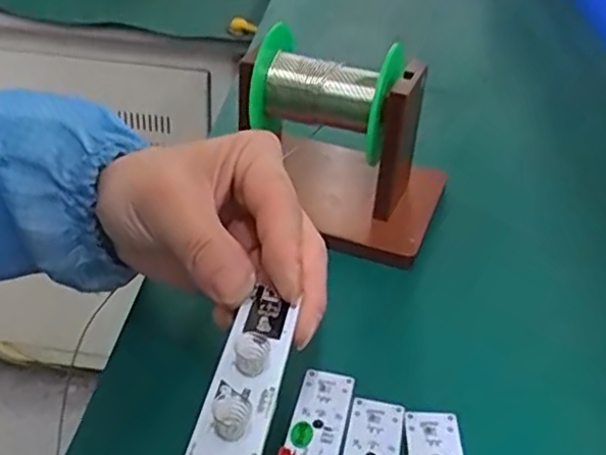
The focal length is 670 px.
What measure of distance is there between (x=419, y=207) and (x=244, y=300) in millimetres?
214

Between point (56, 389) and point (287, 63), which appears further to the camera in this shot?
point (56, 389)

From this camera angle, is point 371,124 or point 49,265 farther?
point 371,124

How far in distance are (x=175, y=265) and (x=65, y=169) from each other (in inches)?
2.97

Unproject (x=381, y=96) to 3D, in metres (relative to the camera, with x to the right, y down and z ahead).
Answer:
(0.042, -0.070, 0.359)

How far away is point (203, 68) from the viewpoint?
2.668 feet

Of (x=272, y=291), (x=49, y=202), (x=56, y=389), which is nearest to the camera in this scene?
(x=272, y=291)

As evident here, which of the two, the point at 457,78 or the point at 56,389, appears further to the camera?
the point at 56,389

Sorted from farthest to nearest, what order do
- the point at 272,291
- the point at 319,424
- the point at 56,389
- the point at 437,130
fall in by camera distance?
1. the point at 56,389
2. the point at 437,130
3. the point at 319,424
4. the point at 272,291

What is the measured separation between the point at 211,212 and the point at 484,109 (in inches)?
21.11

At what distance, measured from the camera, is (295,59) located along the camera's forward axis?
0.387 meters

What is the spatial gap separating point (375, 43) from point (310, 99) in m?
0.338

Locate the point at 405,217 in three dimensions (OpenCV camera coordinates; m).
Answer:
(0.065, -0.006, 0.425)

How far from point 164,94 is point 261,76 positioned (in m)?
0.518

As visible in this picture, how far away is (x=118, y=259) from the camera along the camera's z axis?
31.3 centimetres

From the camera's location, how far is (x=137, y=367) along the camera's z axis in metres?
0.301

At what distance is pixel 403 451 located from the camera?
26.3 centimetres

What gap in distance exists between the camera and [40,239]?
0.298 meters

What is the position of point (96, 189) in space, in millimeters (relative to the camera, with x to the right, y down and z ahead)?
(-91, -17, 293)

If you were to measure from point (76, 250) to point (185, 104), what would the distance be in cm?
56.7

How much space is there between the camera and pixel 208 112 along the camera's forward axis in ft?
2.717

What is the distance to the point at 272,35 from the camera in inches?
14.68

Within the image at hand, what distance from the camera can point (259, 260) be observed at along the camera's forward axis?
253 millimetres
